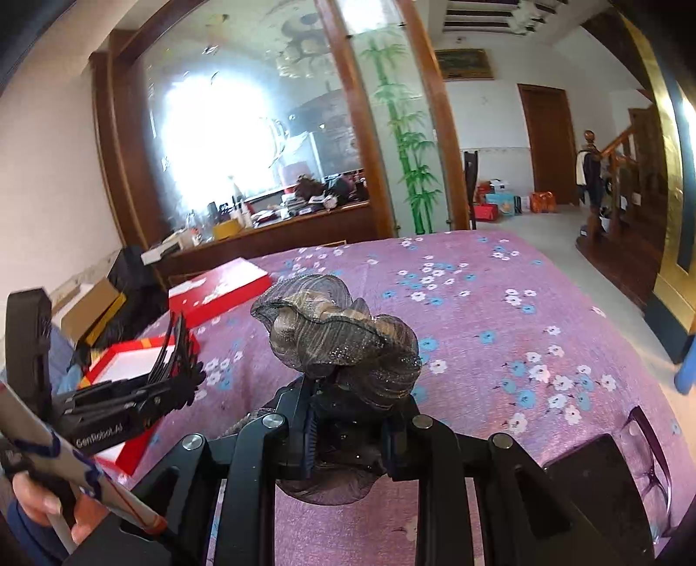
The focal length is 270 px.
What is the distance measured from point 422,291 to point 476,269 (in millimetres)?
120

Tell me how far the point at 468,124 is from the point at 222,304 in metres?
4.04

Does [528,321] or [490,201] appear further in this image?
[490,201]

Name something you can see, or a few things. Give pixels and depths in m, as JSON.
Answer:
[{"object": "grey organza scrunchie", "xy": [339, 335], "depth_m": 0.081}]

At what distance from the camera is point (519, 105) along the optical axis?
2490 millimetres

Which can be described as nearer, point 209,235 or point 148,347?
point 148,347

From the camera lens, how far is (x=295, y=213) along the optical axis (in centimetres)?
83.2

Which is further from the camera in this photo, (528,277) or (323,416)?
(528,277)

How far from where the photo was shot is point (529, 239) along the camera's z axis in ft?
7.44

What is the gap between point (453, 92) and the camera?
8.893 feet

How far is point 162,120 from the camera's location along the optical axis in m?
0.94

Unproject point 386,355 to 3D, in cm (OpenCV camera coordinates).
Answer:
(1.3, 1.7, 8.1)

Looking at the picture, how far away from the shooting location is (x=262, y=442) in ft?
0.22

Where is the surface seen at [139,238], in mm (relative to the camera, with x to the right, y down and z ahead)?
(-1101, -337, 1110)

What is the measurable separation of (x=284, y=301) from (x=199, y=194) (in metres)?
1.33

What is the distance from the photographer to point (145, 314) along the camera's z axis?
1.05 metres

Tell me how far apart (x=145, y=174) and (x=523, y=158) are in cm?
442.5

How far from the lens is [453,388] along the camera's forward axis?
0.753 feet
